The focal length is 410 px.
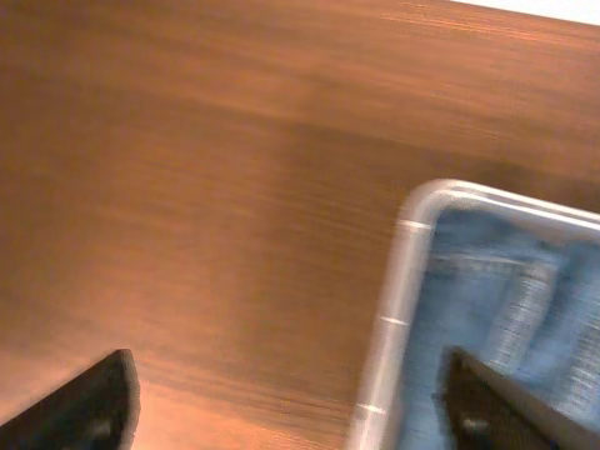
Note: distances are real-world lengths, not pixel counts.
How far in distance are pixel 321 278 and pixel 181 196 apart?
6.05 inches

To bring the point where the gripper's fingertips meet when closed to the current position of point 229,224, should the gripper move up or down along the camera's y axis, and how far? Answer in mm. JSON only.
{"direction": "up", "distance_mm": 34}

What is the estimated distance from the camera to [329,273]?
37.2 centimetres

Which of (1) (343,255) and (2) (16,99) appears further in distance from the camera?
(2) (16,99)

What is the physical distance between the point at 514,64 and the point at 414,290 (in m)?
0.277

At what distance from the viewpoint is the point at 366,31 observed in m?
0.396

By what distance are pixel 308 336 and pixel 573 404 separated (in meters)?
0.200

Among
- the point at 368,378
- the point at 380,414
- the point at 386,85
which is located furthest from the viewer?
the point at 386,85

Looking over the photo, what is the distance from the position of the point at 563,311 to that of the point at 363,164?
0.205m

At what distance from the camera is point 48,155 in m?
0.398

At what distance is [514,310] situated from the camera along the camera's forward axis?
232 mm

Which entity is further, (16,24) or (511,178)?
(16,24)

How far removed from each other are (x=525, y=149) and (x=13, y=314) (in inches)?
20.00

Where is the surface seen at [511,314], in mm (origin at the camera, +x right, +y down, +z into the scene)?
(121, 51, 233)

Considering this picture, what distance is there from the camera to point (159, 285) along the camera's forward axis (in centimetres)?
37.8

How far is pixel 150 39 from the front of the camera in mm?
407

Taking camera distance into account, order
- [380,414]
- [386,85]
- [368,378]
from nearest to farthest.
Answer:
[380,414] → [368,378] → [386,85]

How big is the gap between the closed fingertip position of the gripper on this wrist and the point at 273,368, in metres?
0.287

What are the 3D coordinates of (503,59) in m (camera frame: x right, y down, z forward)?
(0.192, -0.157, 0.386)

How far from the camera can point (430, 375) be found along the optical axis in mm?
228

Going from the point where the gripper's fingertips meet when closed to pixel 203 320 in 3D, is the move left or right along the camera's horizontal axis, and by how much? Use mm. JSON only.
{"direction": "left", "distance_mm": 86}

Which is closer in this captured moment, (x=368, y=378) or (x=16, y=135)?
(x=368, y=378)

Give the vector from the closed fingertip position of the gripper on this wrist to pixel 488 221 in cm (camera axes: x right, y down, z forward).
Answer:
(11.2, -3.6, 14.2)

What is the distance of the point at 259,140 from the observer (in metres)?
0.389

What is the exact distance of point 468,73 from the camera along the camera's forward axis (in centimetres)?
38.6

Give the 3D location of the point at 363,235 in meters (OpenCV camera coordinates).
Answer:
(0.058, 0.010, 0.374)
